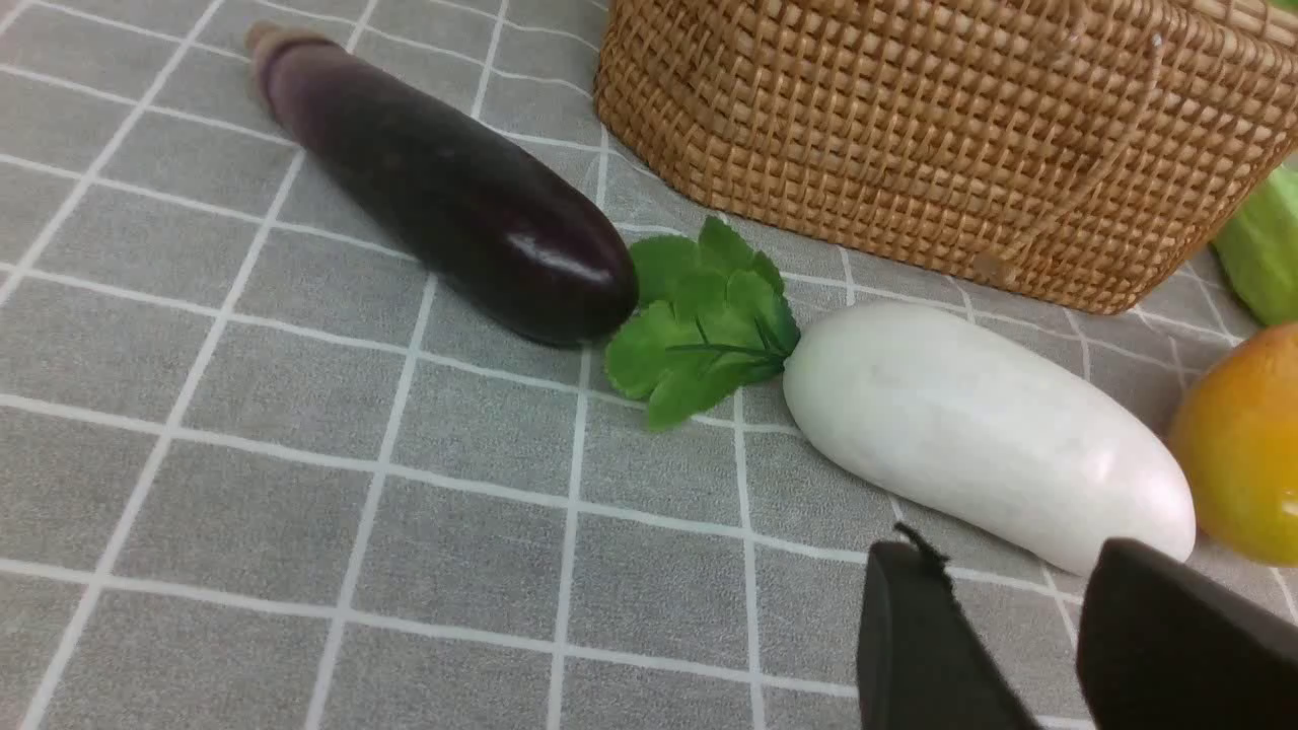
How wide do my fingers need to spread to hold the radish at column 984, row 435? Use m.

0.051 meters

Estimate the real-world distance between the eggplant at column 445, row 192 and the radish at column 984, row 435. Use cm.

15.8 centimeters

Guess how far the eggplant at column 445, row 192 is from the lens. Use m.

0.250 meters

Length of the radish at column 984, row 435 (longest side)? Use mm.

120 millimeters

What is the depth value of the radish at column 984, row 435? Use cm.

24.2 centimeters

